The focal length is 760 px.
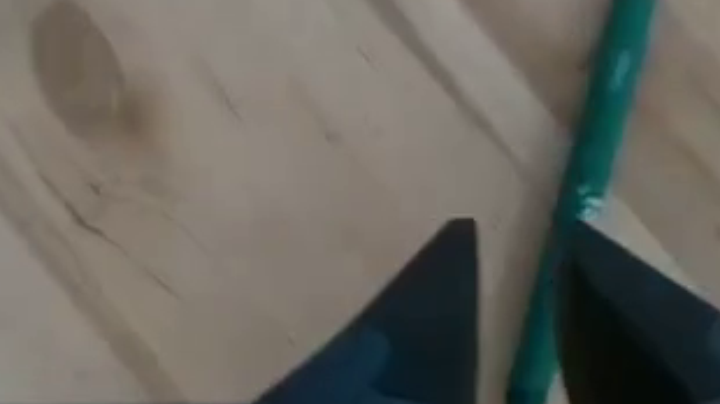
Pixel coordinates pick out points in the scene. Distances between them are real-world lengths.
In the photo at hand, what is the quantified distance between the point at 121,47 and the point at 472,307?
0.10m

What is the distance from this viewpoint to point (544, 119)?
0.13m

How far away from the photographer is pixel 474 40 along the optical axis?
13.5cm

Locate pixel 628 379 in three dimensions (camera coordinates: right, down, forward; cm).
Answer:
(2.6, 1.7, 7.2)

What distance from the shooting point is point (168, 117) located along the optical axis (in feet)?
0.48

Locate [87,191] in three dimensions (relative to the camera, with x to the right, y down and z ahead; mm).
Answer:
(-52, -2, 153)

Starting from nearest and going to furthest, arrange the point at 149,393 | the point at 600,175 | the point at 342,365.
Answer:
the point at 342,365 < the point at 600,175 < the point at 149,393

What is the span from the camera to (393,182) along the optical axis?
141 mm

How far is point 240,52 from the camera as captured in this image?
143 mm

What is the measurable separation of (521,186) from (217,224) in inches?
2.28

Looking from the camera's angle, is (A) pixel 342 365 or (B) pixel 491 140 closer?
(A) pixel 342 365

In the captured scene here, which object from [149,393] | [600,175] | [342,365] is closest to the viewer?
[342,365]

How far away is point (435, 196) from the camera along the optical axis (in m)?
0.14

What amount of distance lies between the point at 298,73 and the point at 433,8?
0.092ft

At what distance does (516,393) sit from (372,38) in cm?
7.0

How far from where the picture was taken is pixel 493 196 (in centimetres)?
13.8

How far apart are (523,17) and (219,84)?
0.192 feet

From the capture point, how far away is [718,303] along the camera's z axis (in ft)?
0.43

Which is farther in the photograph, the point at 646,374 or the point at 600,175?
the point at 600,175

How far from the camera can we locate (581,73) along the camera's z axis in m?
0.13

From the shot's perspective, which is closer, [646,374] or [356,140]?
[646,374]

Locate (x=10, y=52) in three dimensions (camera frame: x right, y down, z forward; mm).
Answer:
(-67, -29, 152)

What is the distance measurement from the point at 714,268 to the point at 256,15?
0.316 feet
